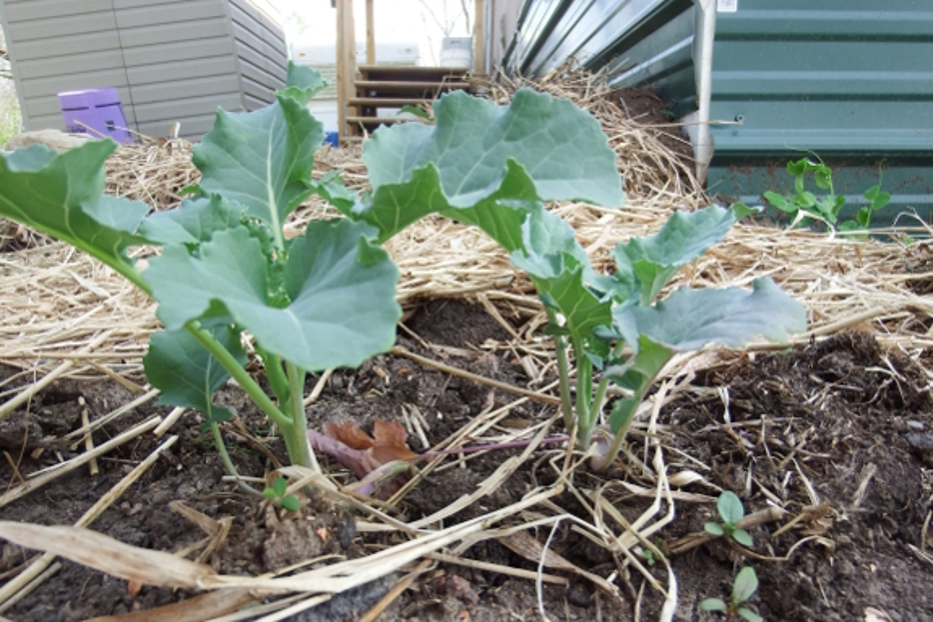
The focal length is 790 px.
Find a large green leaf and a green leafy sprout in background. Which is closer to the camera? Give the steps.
Large green leaf: at (487, 161), depth ≈ 42.3 cm
Green leafy sprout in background: at (826, 203), depth ≈ 99.9 cm
Depths: 42.3 < 99.9
Answer: large green leaf
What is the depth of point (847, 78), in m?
1.226
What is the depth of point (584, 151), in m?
0.411
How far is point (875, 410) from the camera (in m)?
0.547
